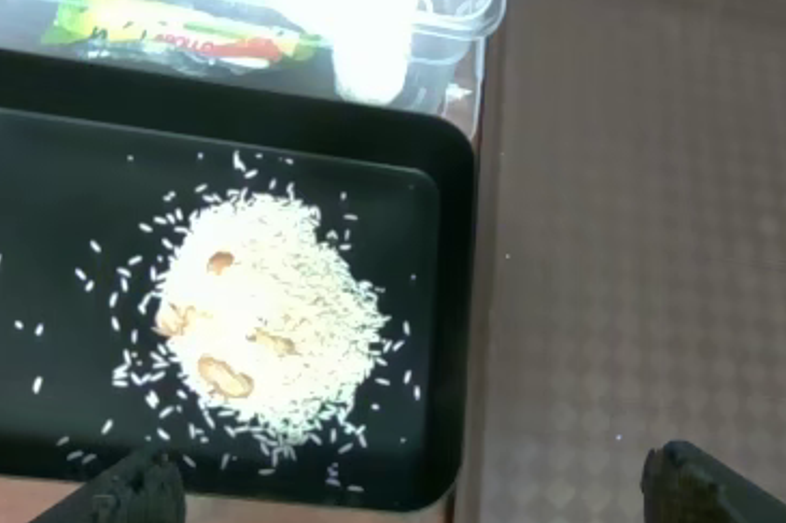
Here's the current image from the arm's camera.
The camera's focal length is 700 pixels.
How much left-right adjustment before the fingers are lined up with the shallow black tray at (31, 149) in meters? left by 0.188 metres
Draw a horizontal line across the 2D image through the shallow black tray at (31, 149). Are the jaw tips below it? yes
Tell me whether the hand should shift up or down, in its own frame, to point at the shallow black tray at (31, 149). down
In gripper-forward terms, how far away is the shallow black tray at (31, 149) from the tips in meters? ~0.259 metres
